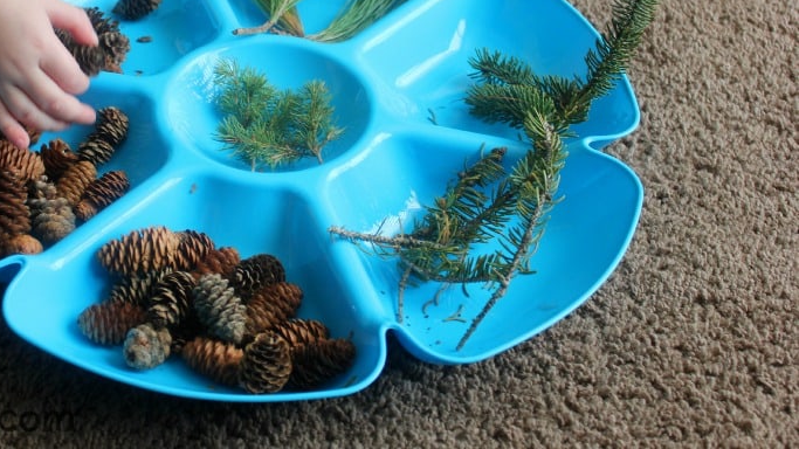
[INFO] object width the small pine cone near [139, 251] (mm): 19
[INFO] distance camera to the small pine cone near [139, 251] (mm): 695
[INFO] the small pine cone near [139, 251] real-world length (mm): 37
